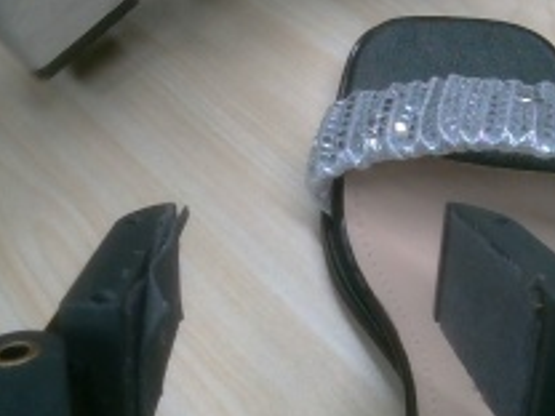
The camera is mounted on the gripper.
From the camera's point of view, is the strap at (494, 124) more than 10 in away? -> No
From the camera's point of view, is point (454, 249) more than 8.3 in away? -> No
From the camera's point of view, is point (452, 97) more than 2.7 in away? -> Yes
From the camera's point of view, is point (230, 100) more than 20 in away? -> No
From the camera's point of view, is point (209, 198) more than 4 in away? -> Yes
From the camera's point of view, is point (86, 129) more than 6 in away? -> Yes
